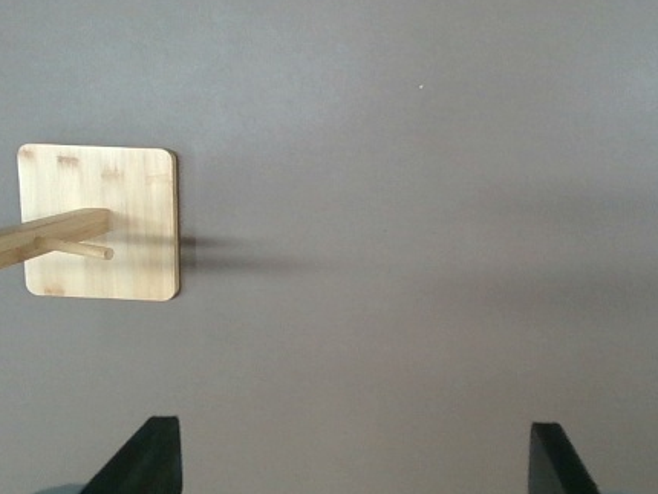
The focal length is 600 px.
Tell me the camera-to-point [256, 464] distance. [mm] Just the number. 685
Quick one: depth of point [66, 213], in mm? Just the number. 614
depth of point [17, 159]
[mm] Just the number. 651
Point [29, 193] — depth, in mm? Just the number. 648
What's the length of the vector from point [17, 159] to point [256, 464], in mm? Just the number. 416
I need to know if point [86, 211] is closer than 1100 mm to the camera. yes
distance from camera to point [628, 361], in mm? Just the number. 612
